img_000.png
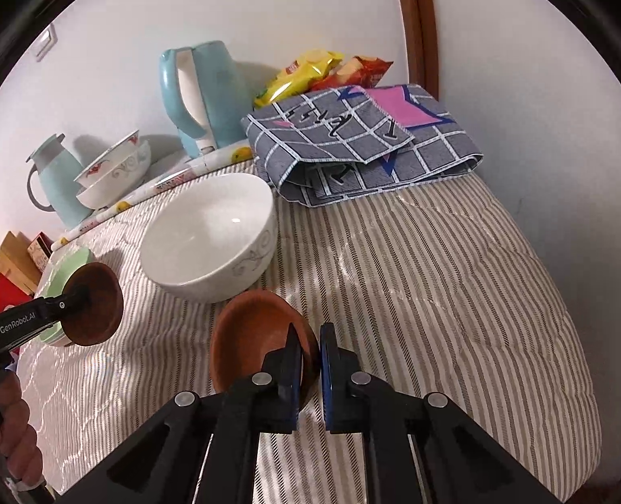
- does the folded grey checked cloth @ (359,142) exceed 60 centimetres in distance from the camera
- No
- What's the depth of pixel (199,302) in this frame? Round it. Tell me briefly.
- Pixel (199,302) appears at a camera distance of 17 centimetres.
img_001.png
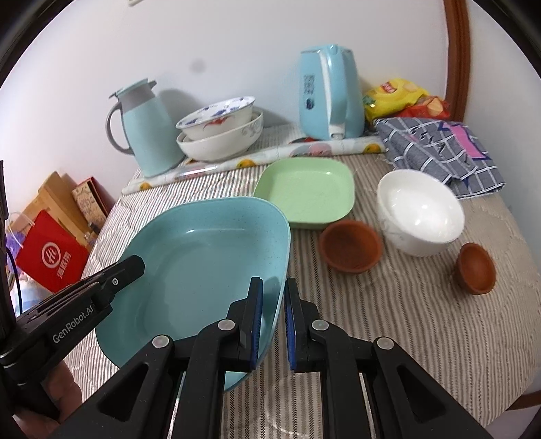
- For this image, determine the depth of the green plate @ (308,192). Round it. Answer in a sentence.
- Along the camera's viewing axis, the green plate @ (308,192) is 33 centimetres out.
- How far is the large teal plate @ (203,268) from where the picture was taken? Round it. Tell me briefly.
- The large teal plate @ (203,268) sits 15 centimetres from the camera.
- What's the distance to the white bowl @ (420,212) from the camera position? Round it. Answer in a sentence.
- The white bowl @ (420,212) lies at roughly 23 centimetres from the camera.
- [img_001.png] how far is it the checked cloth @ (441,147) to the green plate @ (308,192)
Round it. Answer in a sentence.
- A string stretched from the checked cloth @ (441,147) to the green plate @ (308,192) would measure 28 centimetres.
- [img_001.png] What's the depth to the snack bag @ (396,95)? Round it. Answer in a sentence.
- The camera is separated from the snack bag @ (396,95) by 36 centimetres.
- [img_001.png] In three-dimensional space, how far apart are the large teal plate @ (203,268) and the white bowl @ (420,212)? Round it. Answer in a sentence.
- In the real scene, the large teal plate @ (203,268) and the white bowl @ (420,212) are separated by 27 centimetres, point to point.
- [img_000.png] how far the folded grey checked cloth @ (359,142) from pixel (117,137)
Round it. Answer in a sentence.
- The folded grey checked cloth @ (359,142) and pixel (117,137) sit about 56 centimetres from each other.
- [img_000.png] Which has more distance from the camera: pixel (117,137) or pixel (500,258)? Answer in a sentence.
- Comparing how far pixel (500,258) and pixel (117,137) are from the camera, the farther is pixel (117,137).
